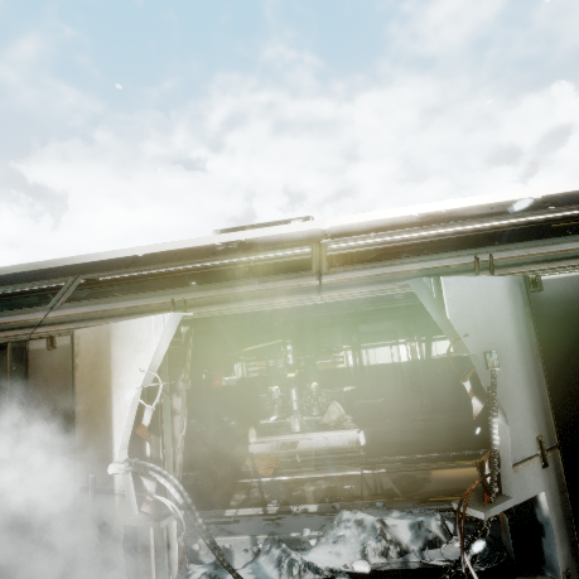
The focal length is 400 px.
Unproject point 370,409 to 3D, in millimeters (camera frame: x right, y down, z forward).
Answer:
(2212, 3243, 11009)

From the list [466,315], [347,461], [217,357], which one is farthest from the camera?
[217,357]

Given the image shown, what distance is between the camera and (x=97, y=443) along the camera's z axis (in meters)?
4.17

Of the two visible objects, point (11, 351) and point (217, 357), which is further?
point (217, 357)

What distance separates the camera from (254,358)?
13.0 meters

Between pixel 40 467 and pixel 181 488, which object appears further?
pixel 40 467

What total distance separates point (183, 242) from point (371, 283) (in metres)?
4.62

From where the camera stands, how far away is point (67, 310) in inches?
212

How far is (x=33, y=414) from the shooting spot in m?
4.91

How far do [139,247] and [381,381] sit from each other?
783 cm

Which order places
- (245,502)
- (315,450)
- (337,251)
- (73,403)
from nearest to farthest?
(73,403) < (337,251) < (245,502) < (315,450)

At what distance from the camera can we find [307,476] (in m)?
8.49

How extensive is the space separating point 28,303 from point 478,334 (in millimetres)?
11036

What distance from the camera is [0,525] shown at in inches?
179

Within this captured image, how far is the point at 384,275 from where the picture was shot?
181 inches

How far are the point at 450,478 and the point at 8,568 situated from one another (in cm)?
663

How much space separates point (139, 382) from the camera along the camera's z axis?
3.93m

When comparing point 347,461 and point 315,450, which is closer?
point 347,461

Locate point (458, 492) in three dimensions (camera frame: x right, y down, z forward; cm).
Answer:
(284, 339, 678)

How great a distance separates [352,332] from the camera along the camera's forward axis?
12390 mm

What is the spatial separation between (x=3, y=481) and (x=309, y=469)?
594cm

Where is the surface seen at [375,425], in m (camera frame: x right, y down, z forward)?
(2.22, 3.48, 10.40)

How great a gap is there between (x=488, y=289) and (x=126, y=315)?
405cm
